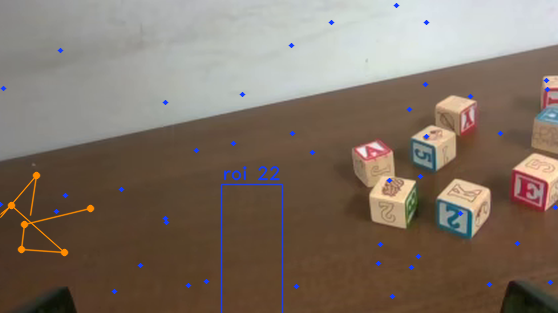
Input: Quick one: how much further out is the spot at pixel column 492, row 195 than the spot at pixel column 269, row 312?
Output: 5.5 cm
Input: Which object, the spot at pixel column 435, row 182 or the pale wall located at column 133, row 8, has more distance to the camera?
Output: the pale wall located at column 133, row 8
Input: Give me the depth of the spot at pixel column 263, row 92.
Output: 63.2 cm
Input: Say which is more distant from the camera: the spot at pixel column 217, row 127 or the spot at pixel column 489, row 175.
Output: the spot at pixel column 217, row 127
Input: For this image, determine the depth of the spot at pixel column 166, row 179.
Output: 50.9 cm
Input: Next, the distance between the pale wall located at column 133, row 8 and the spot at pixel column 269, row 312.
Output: 43.6 cm
